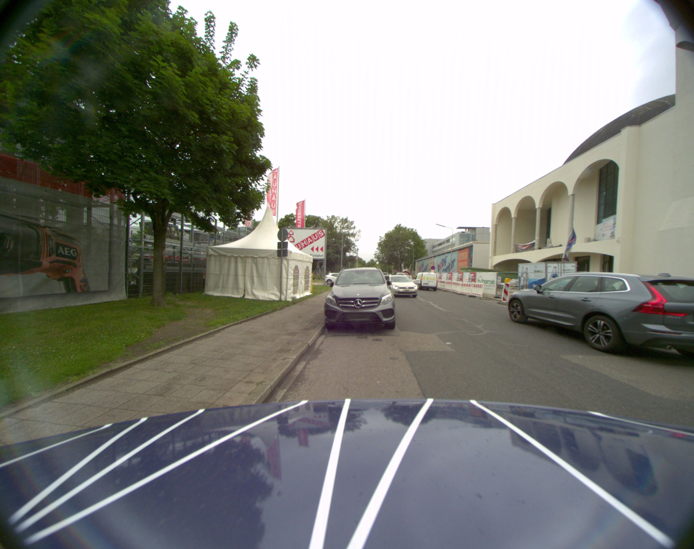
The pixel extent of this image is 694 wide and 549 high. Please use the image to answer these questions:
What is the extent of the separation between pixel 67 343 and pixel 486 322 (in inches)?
418

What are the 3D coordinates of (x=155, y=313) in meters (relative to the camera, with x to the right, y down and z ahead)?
(-5.65, 1.06, 7.14)

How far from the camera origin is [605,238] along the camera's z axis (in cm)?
1934

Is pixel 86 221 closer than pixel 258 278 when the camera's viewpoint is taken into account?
Yes

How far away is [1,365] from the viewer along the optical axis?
361 cm

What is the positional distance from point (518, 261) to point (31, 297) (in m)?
41.4

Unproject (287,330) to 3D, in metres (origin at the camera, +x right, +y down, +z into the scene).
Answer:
(-1.67, 1.46, 6.67)

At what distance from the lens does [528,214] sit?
1298 inches

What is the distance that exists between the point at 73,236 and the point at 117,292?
216 centimetres

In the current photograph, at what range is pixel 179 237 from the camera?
11.1 metres

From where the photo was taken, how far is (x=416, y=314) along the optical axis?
9815mm

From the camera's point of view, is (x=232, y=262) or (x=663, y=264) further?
(x=663, y=264)

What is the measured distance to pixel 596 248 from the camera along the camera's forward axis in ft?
60.2

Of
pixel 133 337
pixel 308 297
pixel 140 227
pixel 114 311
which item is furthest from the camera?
pixel 308 297

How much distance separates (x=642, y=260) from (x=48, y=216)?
28.5m

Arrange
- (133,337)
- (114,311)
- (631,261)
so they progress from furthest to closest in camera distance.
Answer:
(631,261), (114,311), (133,337)

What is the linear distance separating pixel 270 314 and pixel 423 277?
17848 mm

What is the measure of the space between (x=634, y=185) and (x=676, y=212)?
3.74 m

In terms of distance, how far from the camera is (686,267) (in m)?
12.9

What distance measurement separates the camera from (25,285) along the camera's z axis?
617cm

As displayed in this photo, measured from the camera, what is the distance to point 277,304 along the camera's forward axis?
10601mm

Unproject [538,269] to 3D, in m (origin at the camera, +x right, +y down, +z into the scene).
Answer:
(12.32, -0.51, 15.81)
